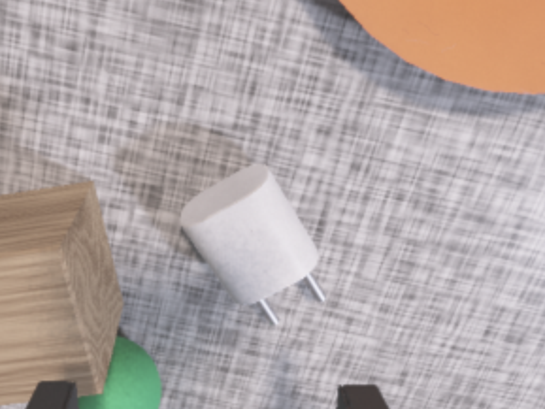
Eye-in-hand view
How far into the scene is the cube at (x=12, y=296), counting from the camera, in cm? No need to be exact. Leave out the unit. 15
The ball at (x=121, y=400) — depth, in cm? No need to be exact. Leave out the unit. 19
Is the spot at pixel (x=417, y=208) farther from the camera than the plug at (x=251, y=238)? Yes.
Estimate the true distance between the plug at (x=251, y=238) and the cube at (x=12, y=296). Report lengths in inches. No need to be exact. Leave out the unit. 3
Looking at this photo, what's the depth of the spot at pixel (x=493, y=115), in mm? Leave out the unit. 200
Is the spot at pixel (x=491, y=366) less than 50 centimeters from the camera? Yes.
